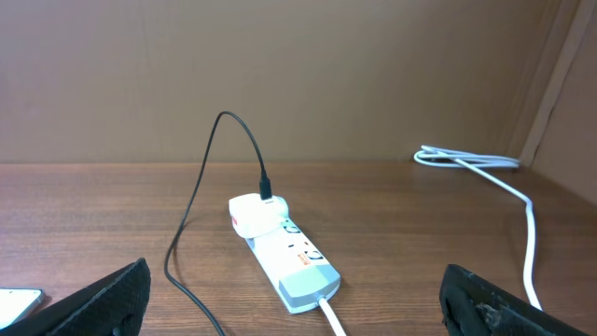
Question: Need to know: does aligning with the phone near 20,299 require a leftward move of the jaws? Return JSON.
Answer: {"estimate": true}

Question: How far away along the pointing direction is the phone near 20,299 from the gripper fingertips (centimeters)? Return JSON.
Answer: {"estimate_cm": 14.9}

